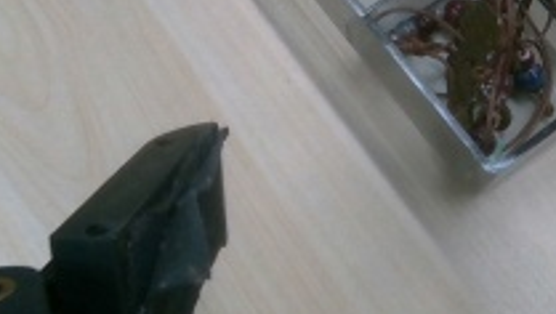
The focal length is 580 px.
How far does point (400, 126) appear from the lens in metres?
0.184

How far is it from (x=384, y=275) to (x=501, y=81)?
0.068 m

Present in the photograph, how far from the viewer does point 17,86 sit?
210mm

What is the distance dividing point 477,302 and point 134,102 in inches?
5.01

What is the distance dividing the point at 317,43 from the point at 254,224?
0.210 feet

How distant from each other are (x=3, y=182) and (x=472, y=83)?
15.1cm

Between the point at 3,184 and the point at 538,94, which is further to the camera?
the point at 3,184

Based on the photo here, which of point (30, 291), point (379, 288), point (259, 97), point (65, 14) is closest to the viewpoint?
point (30, 291)

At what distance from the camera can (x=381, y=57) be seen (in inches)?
6.13

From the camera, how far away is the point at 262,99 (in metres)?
0.195

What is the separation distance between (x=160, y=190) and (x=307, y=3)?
0.137 metres

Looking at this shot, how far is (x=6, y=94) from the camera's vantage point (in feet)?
0.690

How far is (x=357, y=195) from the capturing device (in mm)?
181

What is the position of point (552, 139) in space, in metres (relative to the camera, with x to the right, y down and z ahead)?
(0.088, -0.005, 0.175)

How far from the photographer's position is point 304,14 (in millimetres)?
200

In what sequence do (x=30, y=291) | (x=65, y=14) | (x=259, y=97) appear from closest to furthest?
1. (x=30, y=291)
2. (x=259, y=97)
3. (x=65, y=14)

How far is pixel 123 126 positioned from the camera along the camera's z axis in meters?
0.200

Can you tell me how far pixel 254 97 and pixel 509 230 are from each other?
0.303 ft

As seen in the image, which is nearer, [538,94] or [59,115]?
[538,94]

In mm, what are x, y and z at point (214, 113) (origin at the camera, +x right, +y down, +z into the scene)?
(-20, -15, 196)

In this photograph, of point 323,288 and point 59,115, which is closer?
point 323,288

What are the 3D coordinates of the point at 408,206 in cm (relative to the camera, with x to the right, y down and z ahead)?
(4.1, 1.5, 17.8)

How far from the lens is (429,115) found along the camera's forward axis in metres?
0.149
